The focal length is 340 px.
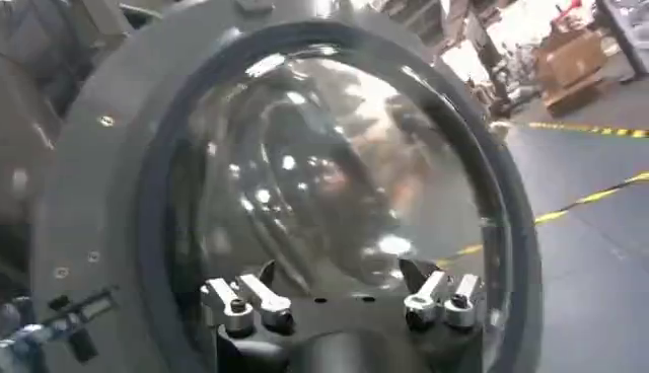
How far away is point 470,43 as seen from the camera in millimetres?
6560

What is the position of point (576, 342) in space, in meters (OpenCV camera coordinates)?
(0.582, 0.351, 0.770)

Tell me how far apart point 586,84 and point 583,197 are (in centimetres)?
265.6

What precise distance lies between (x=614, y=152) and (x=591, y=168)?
16.9cm

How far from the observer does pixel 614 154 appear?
67.85 inches

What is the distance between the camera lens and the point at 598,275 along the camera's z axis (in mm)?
935

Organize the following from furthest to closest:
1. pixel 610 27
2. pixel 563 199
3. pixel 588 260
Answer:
pixel 610 27, pixel 563 199, pixel 588 260

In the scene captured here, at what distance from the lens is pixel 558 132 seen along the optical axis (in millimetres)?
2999

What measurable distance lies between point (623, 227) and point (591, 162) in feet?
2.968

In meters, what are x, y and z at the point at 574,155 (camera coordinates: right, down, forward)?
(1.567, -0.222, 2.089)

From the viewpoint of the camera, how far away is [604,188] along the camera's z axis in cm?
142.8

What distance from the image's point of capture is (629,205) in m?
1.184

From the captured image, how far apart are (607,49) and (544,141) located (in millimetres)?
1220

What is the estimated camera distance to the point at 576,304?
87.6cm

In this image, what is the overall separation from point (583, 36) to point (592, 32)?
0.249 feet

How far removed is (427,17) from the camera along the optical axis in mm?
6976

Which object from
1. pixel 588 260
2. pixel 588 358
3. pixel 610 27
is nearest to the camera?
pixel 588 358

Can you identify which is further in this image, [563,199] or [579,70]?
[579,70]

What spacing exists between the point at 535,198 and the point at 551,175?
1.042 ft

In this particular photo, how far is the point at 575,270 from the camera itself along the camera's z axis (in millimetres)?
1014

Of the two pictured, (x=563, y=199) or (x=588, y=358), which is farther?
(x=563, y=199)

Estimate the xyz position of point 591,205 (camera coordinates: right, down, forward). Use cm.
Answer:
(107.8, 5.8, 134.3)
